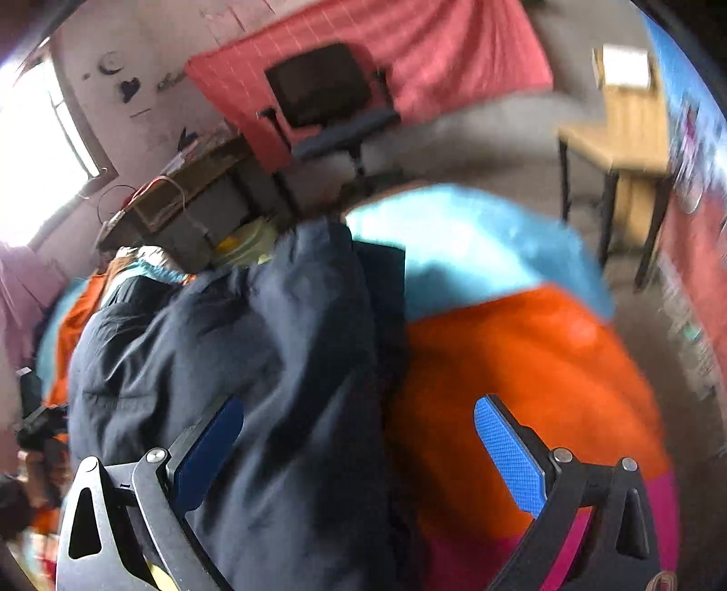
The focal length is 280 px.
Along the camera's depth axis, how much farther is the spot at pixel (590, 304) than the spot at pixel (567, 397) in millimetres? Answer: 71
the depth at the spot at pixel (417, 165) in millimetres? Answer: 1455
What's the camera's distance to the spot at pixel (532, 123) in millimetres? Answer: 1085
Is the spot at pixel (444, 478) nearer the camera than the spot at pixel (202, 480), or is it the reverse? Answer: spot at pixel (202, 480)
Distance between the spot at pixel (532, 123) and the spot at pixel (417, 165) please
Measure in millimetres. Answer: 781
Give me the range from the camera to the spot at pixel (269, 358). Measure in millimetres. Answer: 145
